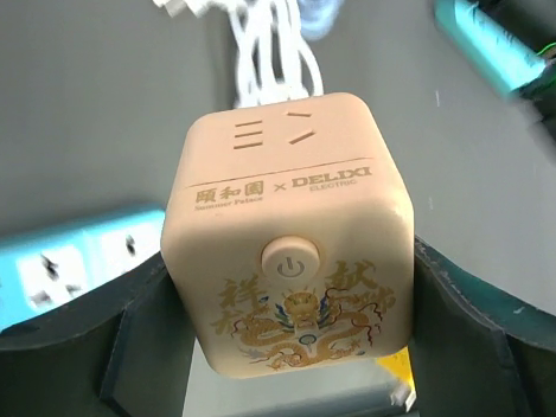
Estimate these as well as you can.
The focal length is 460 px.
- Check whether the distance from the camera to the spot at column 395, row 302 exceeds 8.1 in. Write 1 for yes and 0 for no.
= 0
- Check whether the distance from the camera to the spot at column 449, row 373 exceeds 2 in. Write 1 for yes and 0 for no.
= 1
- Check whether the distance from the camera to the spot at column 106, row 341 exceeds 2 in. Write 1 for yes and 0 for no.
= 1
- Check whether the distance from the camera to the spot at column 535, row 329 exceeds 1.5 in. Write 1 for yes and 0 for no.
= 1
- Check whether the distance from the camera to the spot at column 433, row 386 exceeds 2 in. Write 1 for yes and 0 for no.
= 1
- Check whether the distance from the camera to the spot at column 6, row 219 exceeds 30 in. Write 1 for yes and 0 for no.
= 0
